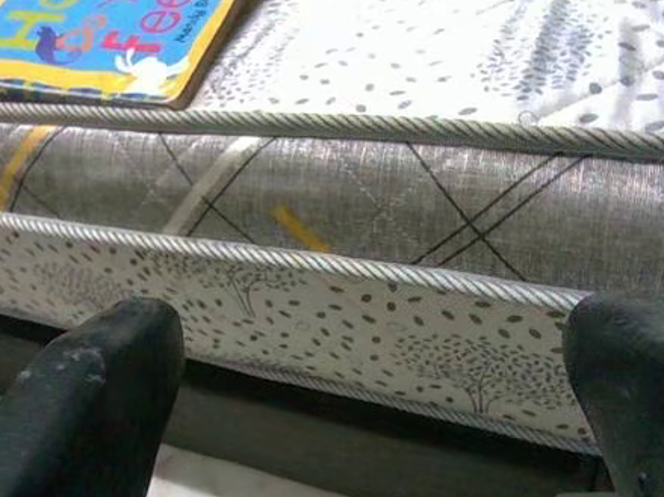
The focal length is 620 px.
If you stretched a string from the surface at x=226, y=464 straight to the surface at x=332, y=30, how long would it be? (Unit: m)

Just about 0.463 m.

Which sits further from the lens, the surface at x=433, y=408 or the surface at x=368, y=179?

It's the surface at x=433, y=408.

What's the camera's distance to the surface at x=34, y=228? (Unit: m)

I'd estimate 0.403 m.

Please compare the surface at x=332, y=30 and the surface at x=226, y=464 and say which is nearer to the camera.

The surface at x=332, y=30 is closest.

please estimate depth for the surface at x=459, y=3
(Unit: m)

Somewhere near 0.351 m.

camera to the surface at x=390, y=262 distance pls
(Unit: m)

Its depth is about 0.303 m.

